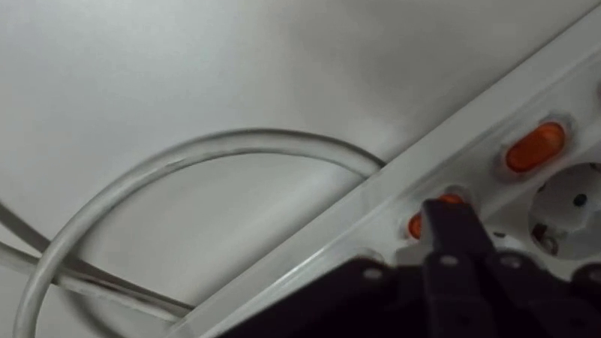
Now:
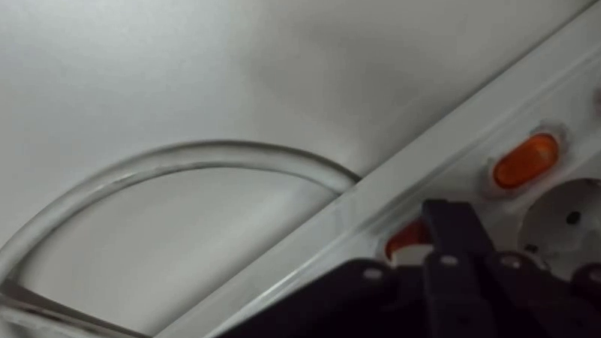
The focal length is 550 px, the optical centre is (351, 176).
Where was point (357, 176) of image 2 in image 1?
[382, 162]
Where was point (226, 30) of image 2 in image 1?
[267, 29]
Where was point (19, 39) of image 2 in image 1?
[85, 38]
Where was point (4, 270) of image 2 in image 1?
[68, 244]
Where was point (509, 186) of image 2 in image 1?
[520, 170]
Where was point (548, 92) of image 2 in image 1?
[556, 85]
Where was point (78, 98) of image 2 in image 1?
[135, 91]
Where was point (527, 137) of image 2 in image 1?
[537, 125]
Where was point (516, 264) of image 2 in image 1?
on the gripper
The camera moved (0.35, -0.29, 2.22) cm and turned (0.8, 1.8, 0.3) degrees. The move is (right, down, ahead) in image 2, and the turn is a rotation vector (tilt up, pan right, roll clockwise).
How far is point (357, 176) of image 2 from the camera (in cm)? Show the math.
Same point in image 1: (382, 162)
Lens distortion: small
Corrected for the turn = (382, 162) rotated by (-0.8, -1.8, -0.3) degrees = (365, 170)
Parallax in x = 365 - 357 = 8 px, too small to triangulate
Depth by eye ≈ 21.7 cm
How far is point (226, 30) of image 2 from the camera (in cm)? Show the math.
Same point in image 1: (267, 29)
Lens distortion: small
Corrected for the turn = (267, 29) rotated by (-0.8, -1.8, -0.3) degrees = (249, 37)
Parallax in x = 249 - 226 = 23 px
Pixels from centre = 249 - 351 = -102 px
Depth = (focal length × move right - pixels from centre × move ahead) / parallax = (550 × 0.35 - (-102) × 2.22) / 23 = (192.5 - (-226.44)) / 23 = 418.94 / 23 = 18.2 cm
